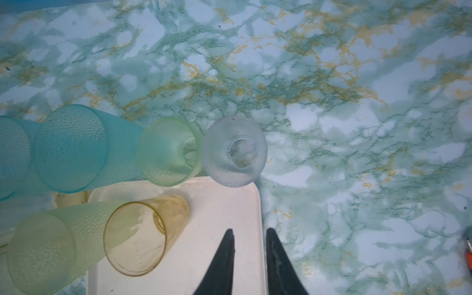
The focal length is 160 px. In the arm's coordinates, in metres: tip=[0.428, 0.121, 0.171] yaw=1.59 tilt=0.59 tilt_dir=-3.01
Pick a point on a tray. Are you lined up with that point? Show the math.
Tray: pixel (223, 208)
Spot straight below the gripper: (253, 192)
Offset right in the image ≈ -0.045 m
Offset up in the image ≈ -0.024 m
Image right, in the arm's axes = (cos(yaw), sin(yaw)) = (cos(1.59), sin(1.59)) = (-0.019, 1.000)
Image up, in the arm's axes = (-sin(yaw), cos(yaw)) = (-1.000, -0.019)
Move = offset right * image right + offset up * image up = -0.045 * (-0.019, 1.000) + (-0.024) * (-1.000, -0.019) = (0.025, -0.045) m
Target = tip + move = (0.428, 0.121) + (0.025, -0.045) = (0.453, 0.076) m
Distance to move = sqrt(0.025^2 + (-0.045)^2) = 0.051 m
Lined up (within 0.02 m)? 0.051 >= 0.02, so no
